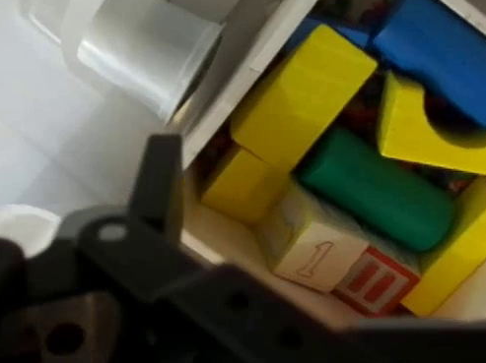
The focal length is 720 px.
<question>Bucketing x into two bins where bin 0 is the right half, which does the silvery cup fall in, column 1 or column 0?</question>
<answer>column 1</answer>
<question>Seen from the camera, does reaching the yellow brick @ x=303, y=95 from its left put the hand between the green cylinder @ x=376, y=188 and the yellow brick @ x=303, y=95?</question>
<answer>no</answer>
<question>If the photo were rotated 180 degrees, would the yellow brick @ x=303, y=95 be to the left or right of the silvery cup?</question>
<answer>left</answer>
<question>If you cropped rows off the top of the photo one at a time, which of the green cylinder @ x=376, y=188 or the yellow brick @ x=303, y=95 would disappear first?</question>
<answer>the yellow brick</answer>
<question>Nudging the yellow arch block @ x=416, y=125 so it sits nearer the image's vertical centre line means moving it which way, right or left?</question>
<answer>left</answer>
